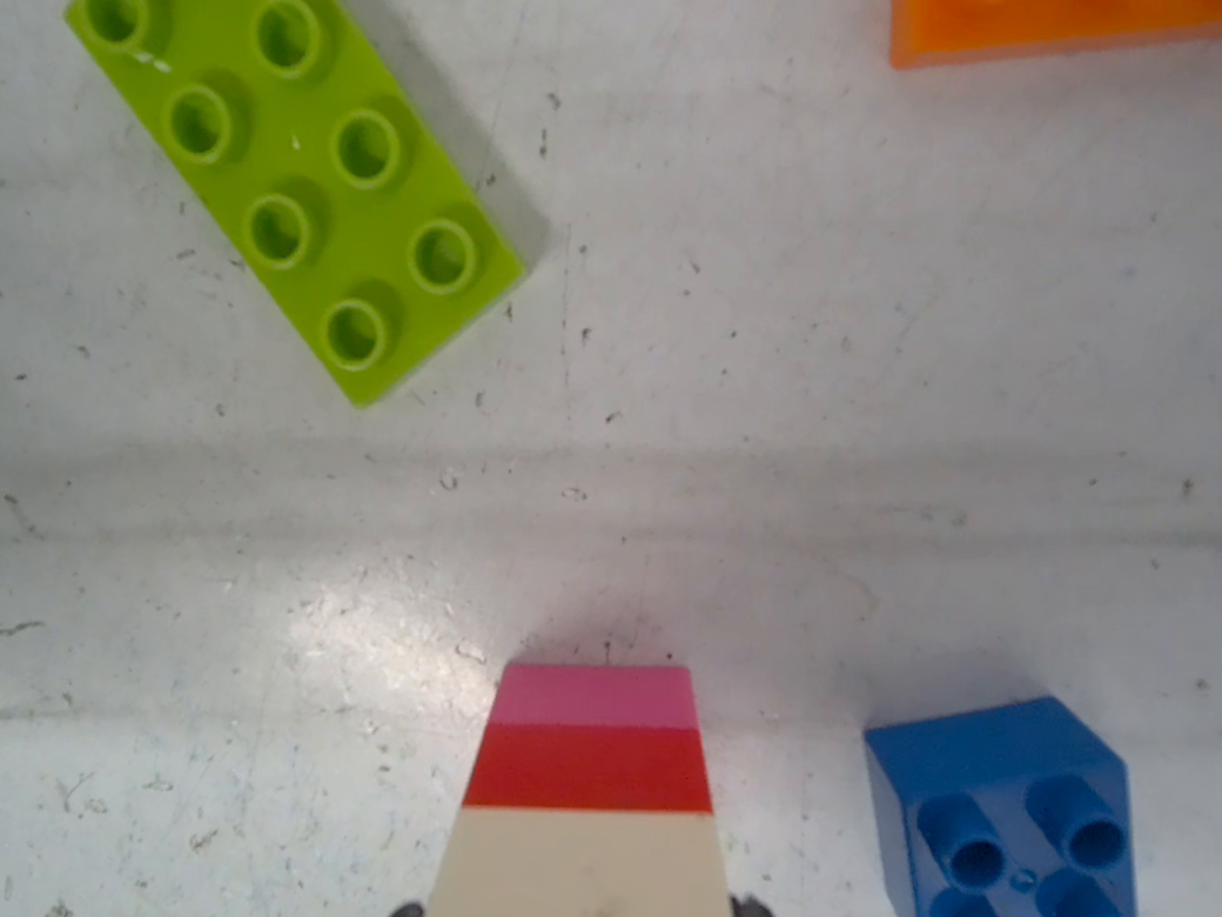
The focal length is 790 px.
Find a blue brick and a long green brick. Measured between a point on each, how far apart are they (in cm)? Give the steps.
Blue brick: at (1000, 791), depth ≈ 11.0 cm
Long green brick: at (240, 62), depth ≈ 10.3 cm
Difference across the image ≈ 13.8 cm
Depth difference = 11.0 - 10.3 = 0.7 cm
Straight-line distance = sqrt(difference across the image^2 + depth difference^2) = sqrt(13.8^2 + 0.7^2) = 13.8 cm
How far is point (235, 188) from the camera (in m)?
0.11
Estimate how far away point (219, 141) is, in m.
0.10
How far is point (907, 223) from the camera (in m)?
0.11
